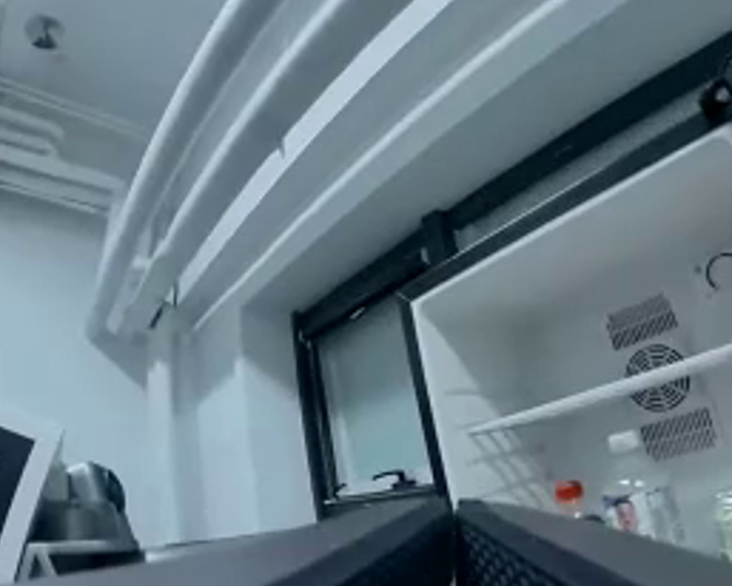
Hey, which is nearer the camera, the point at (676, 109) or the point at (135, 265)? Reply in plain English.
The point at (676, 109), I think.
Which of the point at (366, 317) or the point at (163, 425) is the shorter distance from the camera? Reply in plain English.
Closer: the point at (366, 317)
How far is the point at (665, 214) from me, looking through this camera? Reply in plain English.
Close to 0.34 m.
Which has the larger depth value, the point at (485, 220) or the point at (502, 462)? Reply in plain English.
The point at (485, 220) is further.
